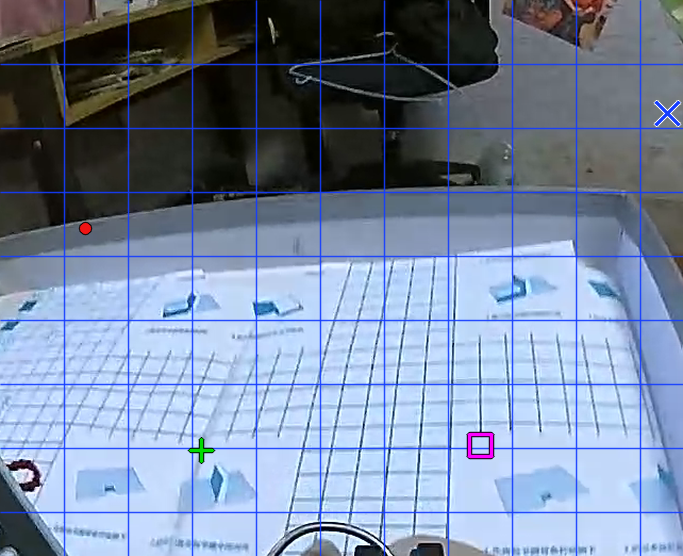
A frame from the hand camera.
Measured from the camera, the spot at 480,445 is nineteen centimetres away.
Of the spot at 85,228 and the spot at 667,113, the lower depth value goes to the spot at 85,228.
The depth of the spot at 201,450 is twenty-one centimetres.
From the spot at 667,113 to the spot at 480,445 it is one hundred eighty centimetres.
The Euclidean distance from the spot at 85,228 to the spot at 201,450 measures sixteen centimetres.
